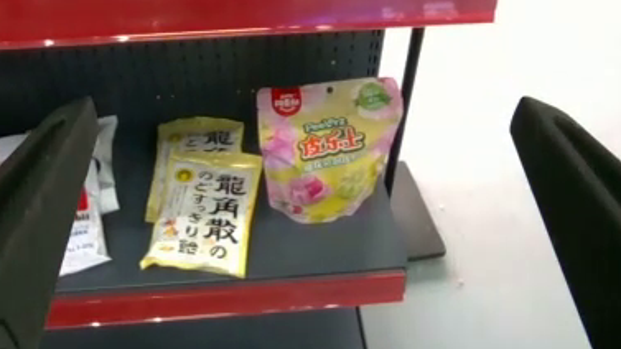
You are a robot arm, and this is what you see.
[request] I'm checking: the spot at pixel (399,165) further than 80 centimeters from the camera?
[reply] Yes
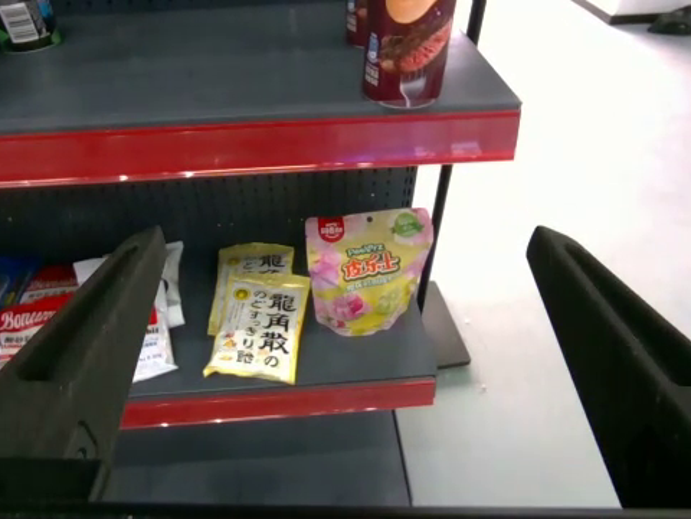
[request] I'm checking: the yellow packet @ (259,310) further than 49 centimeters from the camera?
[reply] Yes
